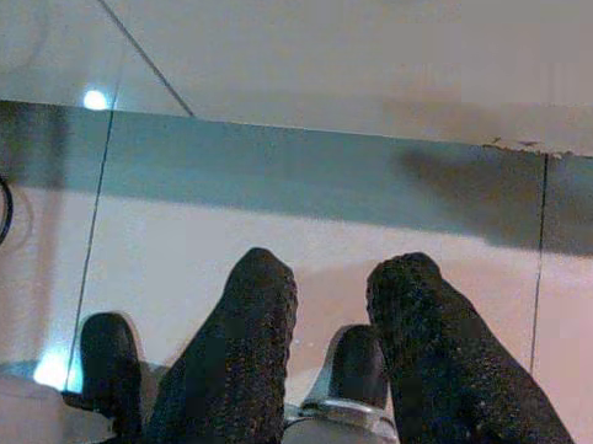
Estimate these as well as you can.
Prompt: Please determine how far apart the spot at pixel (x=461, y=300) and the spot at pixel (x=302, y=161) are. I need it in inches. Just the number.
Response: 22.0

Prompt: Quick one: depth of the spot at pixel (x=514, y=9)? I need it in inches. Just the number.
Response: 9.9

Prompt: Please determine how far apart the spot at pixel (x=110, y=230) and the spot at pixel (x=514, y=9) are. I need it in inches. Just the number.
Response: 21.7

